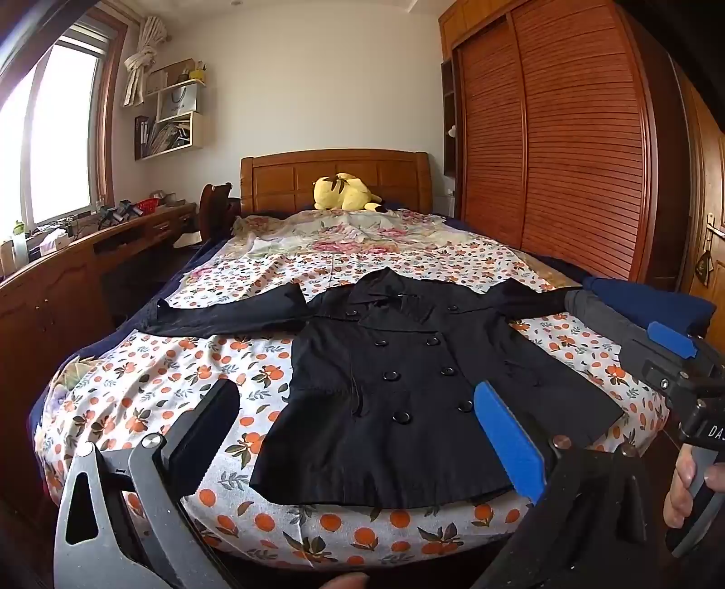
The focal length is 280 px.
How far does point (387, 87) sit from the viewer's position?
5.521 feet

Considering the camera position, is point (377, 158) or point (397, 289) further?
point (377, 158)

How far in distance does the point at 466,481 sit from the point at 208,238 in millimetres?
1462

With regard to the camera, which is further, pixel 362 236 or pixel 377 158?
pixel 377 158

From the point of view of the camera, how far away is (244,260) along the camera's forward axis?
104.5cm

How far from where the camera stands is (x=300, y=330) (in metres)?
0.552

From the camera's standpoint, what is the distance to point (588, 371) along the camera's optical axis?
1.223ft

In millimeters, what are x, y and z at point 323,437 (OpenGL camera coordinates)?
(-38, -153, -300)

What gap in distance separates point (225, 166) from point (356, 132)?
1.034m

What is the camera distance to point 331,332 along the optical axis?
53.7 cm

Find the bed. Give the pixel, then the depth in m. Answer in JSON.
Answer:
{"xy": [150, 394], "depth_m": 0.349}

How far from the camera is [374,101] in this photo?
173.1cm

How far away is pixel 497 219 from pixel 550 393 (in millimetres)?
1276

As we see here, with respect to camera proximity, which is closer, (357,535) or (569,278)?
(357,535)

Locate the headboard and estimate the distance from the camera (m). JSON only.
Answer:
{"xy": [337, 163], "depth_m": 1.854}

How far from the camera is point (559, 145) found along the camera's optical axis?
2.482 ft

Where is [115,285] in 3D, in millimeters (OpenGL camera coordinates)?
(-1192, 100, -1006)

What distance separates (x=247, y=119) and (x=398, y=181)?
127.3 centimetres

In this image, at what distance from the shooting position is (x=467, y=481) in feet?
0.766

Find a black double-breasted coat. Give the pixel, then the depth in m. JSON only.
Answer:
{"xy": [399, 384], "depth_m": 0.397}
